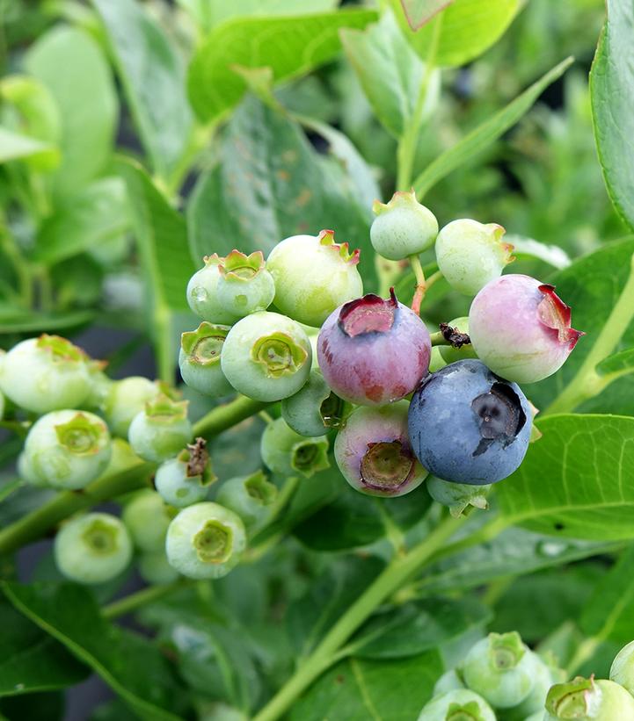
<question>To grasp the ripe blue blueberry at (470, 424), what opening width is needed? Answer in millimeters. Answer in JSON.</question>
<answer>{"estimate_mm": 15}</answer>
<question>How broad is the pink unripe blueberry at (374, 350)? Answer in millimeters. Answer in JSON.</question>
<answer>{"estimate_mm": 13}</answer>
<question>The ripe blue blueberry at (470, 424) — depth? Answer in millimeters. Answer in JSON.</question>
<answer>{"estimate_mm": 146}</answer>
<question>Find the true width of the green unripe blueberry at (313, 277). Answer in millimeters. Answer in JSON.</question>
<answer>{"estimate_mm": 11}</answer>
